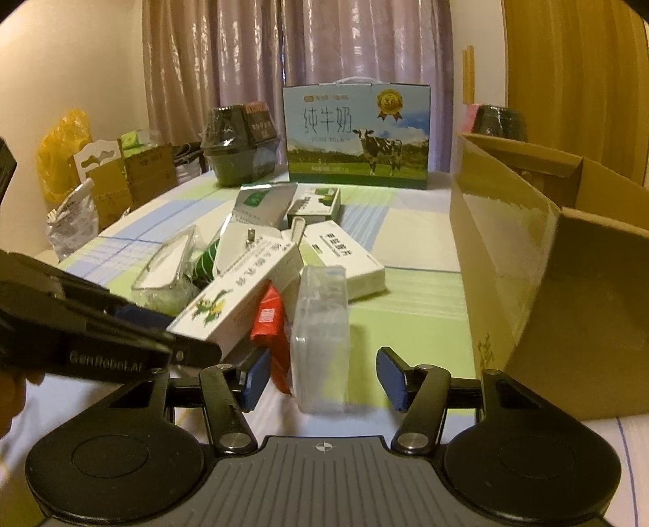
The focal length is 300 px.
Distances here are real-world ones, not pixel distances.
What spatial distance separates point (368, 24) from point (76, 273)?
4.902 ft

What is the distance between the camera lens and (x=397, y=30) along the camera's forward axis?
102.0cm

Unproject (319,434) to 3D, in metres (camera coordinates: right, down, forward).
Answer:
(-0.002, 0.086, 0.155)

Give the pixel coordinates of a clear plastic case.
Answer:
[323,337]

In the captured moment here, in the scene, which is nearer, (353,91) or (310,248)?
(310,248)

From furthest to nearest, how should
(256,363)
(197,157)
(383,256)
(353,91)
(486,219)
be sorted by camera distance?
(197,157) > (353,91) > (383,256) > (486,219) > (256,363)

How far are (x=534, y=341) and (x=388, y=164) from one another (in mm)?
472

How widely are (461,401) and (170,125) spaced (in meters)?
2.090

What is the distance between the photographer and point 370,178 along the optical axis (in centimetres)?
54.4

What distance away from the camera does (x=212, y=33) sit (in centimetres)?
117.0

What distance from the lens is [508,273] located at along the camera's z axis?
0.138m

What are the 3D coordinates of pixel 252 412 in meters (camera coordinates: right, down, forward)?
(-0.043, 0.080, 0.169)

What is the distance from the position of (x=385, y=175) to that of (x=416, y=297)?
1.124ft

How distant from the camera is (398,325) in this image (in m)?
0.234

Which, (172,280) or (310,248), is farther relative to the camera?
(310,248)

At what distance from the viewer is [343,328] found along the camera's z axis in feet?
0.457

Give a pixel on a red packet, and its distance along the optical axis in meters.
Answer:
[270, 320], 0.162 meters

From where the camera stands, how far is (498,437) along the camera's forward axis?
0.053m

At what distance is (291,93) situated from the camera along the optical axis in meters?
0.487
